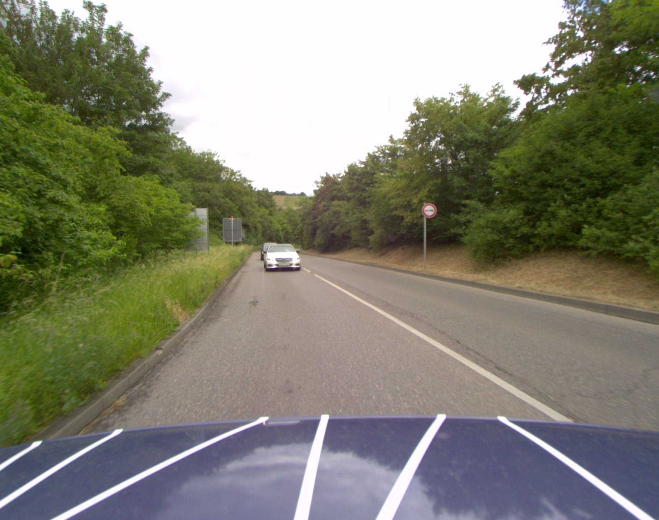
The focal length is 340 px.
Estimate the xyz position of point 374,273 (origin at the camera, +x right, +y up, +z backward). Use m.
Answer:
(2.18, -0.61, -16.84)

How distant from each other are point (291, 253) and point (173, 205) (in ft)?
23.7

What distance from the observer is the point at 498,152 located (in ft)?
46.7

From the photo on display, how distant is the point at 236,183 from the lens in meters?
66.0

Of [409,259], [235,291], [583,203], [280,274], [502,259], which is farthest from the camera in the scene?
[409,259]

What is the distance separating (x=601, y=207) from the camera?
882 cm

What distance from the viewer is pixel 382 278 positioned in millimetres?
14506

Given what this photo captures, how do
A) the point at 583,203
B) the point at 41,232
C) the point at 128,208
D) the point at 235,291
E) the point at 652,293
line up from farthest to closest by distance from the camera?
the point at 235,291
the point at 128,208
the point at 583,203
the point at 652,293
the point at 41,232

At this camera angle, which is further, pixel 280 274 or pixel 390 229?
pixel 390 229

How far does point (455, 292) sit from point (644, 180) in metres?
5.21

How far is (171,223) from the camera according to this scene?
15.7 m

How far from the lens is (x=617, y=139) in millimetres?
8677

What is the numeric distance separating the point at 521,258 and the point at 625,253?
4287 millimetres

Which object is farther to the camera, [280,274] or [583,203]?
[280,274]

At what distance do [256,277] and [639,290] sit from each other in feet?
43.7

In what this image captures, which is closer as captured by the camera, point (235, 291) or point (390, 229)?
point (235, 291)

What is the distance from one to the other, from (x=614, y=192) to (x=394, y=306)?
20.9 feet

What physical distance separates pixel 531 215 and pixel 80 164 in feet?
47.4

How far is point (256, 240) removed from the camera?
7093 centimetres

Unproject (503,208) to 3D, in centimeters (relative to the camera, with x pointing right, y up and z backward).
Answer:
(625, 185, -1239)

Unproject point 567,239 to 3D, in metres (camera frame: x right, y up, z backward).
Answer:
(6.78, 0.59, -9.91)

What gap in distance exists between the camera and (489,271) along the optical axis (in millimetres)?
12532

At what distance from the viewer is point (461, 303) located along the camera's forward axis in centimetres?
852
